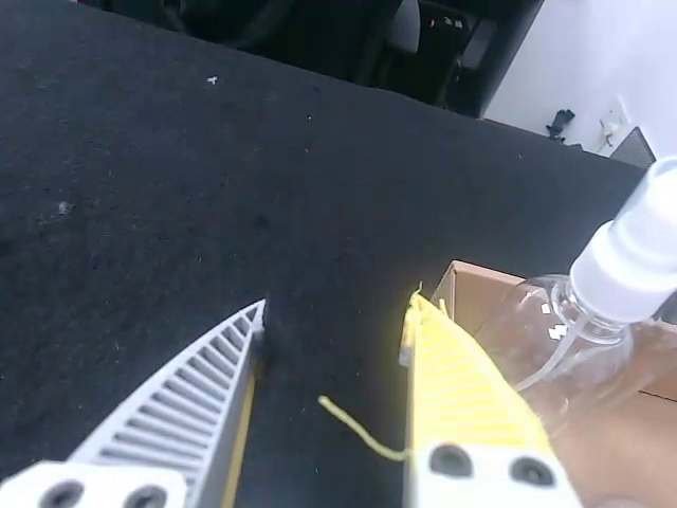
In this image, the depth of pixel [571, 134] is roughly one hundred twenty-one centimetres.
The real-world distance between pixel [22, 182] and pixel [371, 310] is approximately twenty-two centimetres.
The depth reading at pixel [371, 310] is twenty-seven centimetres.
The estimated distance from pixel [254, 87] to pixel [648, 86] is ninety-six centimetres.
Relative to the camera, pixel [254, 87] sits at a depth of forty-three centimetres.
